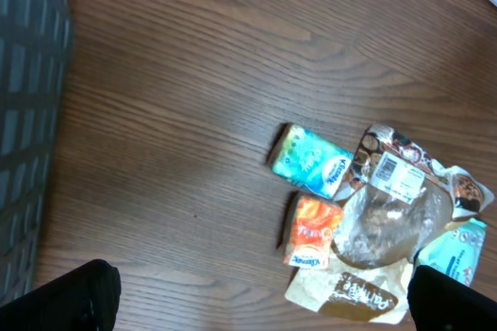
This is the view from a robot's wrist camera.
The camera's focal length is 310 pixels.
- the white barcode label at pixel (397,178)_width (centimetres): 5.2
